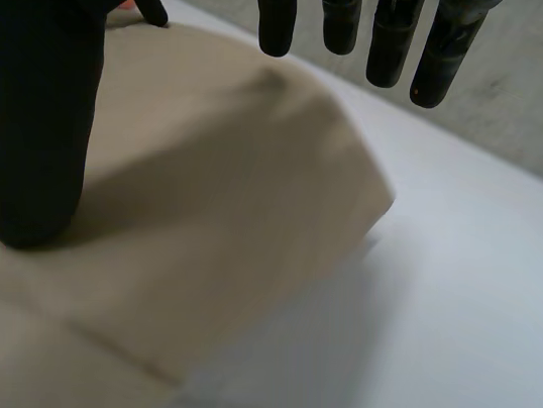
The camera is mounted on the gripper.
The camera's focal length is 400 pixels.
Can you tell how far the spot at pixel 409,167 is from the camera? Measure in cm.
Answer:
Depth: 38.5 centimetres.
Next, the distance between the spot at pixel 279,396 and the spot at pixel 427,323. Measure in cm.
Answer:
Around 9.8 centimetres.
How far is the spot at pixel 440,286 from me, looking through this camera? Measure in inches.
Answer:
About 9.4 inches.
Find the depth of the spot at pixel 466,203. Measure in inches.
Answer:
Looks like 14.0 inches.
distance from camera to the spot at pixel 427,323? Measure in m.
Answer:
The camera is 0.209 metres from the spot at pixel 427,323.
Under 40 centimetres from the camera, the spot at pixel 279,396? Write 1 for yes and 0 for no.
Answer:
1
